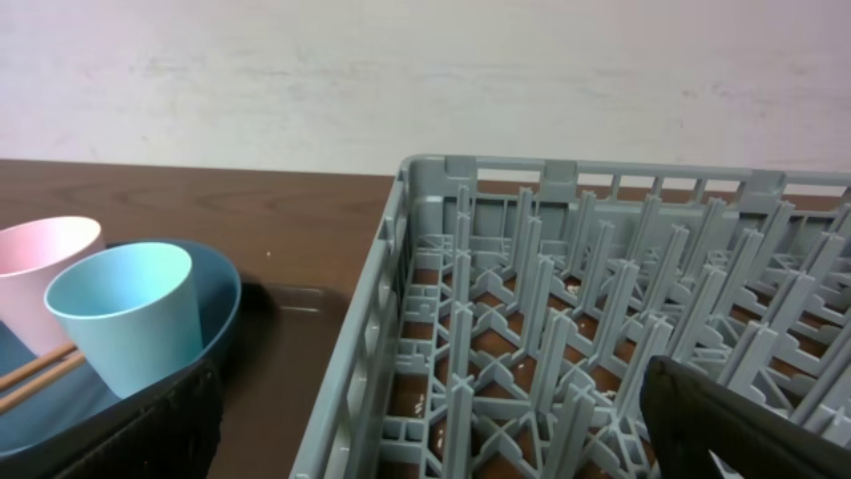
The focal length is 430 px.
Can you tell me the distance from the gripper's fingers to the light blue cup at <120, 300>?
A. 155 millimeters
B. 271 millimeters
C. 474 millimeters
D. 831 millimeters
B
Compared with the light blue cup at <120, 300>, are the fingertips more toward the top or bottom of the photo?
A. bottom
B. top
A
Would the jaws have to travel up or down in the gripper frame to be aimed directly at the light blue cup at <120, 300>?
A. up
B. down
B
